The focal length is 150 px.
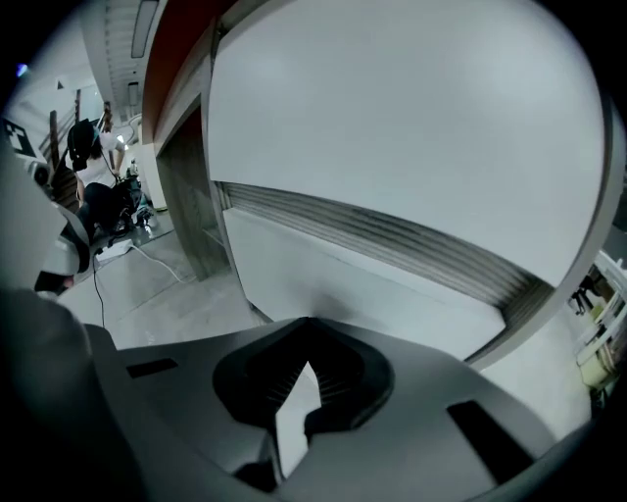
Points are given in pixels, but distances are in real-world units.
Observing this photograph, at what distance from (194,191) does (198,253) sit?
0.309 meters

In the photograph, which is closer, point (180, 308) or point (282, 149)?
point (282, 149)

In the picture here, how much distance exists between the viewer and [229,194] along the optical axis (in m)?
0.113

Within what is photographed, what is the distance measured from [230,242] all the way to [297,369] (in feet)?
0.413

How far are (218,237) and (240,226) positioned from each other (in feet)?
1.819

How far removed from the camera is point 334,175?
46 mm

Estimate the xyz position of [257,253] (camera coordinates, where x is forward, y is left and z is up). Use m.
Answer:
(0.113, 0.044, -0.004)

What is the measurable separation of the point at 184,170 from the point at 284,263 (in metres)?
0.721

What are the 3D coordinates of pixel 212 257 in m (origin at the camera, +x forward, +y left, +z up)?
(0.722, 0.552, -0.046)

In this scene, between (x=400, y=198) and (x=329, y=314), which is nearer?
(x=400, y=198)

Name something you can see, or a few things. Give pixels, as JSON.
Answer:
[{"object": "ribbed grey strip", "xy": [392, 241]}]

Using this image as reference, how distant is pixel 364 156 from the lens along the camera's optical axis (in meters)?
0.038

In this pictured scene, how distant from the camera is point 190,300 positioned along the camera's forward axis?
0.600 meters

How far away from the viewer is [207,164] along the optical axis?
0.308ft

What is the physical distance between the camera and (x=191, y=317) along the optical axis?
0.530 metres

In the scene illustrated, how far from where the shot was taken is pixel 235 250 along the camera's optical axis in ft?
0.443

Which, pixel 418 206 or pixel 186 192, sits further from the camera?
pixel 186 192

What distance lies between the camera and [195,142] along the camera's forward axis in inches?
17.51
